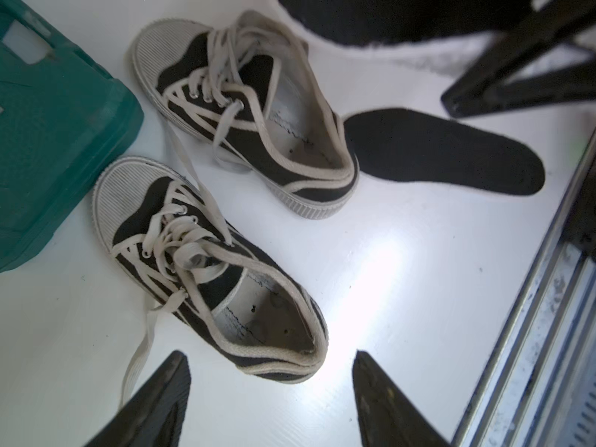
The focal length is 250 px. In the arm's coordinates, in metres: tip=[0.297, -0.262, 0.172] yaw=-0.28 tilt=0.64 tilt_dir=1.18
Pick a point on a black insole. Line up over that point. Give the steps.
Black insole: pixel (406, 145)
Where the gripper would land: (258, 308)
Gap right in the picture ~ 0.162 m
Gap up in the picture ~ 0.157 m
Picture right, in the arm's axes = (cos(yaw), sin(yaw)) = (cos(-0.28), sin(-0.28)) = (0.961, -0.276)
Picture up, in the arm's axes = (-sin(yaw), cos(yaw)) = (0.276, 0.961)
Move = gap right * picture right + gap up * picture up = 0.162 * (0.961, -0.276) + 0.157 * (0.276, 0.961) = (0.199, 0.106) m
Goal = tip + move = (0.297, -0.262) + (0.199, 0.106) = (0.496, -0.156) m
Distance to move = sqrt(0.199**2 + 0.106**2) = 0.225 m
Lined up already (within 0.02 m)? 0.225 >= 0.02, so no
